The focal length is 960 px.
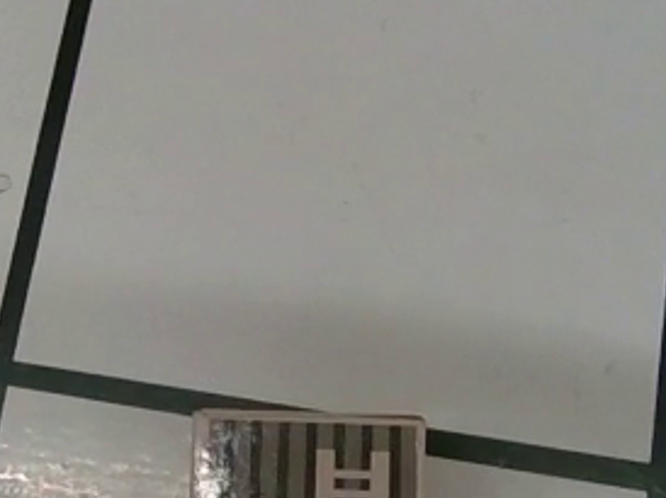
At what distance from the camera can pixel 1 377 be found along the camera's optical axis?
0.477 ft

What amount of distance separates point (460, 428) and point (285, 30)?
0.070 meters

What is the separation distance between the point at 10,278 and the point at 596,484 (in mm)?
94

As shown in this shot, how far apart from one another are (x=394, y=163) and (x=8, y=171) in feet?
0.206

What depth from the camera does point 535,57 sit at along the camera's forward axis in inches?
6.19

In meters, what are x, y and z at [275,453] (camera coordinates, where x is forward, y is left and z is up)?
(0.105, 0.006, -0.023)

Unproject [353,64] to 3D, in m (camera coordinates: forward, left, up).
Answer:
(0.158, -0.003, 0.029)

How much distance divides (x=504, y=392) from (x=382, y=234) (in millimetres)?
30

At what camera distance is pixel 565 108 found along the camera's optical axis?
155 mm

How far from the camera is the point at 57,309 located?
14.8 centimetres

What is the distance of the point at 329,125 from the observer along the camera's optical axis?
0.155 metres

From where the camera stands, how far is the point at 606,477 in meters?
0.140

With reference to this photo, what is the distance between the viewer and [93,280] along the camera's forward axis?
0.490 feet

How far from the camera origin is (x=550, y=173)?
15.2 centimetres

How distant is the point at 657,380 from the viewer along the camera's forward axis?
0.143 m

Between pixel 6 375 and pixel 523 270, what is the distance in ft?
0.266

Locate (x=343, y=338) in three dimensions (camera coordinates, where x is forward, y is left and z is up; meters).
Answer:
(0.146, -0.001, -0.014)

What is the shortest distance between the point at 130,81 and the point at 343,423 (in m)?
0.078
